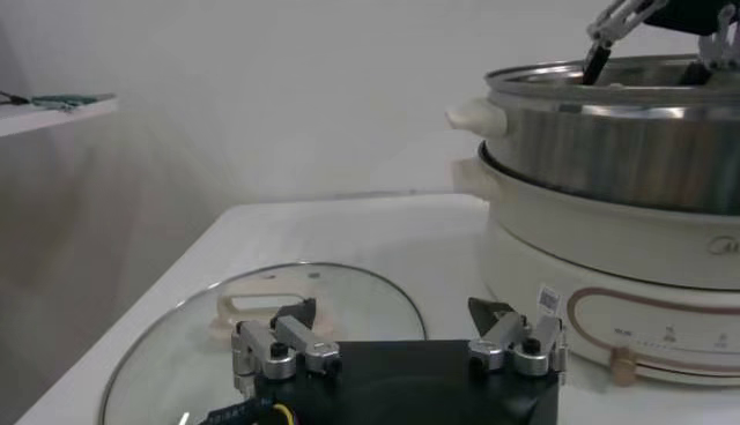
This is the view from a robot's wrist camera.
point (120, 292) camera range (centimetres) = 79.5
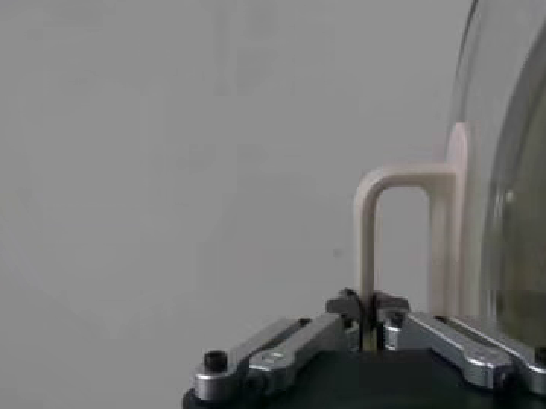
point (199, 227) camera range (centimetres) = 52.4
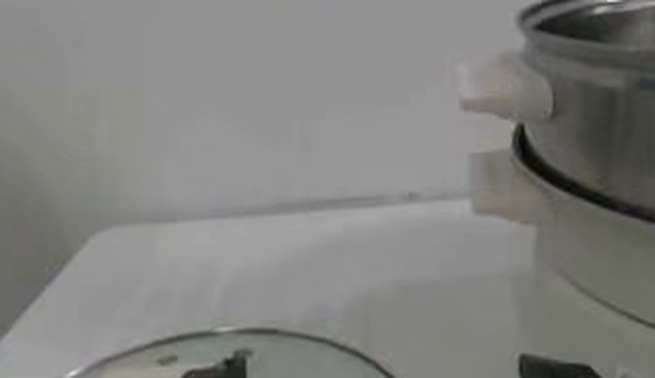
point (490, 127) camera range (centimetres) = 67.9
